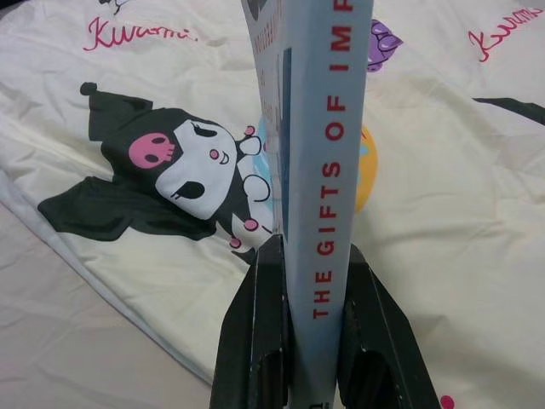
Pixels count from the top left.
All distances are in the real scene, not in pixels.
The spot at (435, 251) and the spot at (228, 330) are twenty-one centimetres apart.
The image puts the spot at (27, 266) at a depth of twenty-seven centimetres.
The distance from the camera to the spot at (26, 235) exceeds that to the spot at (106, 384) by seven centimetres.
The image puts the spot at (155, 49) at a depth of forty centimetres.
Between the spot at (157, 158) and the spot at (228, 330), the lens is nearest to the spot at (228, 330).
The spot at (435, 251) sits twenty-four centimetres from the camera.
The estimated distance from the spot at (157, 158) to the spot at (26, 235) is twelve centimetres.
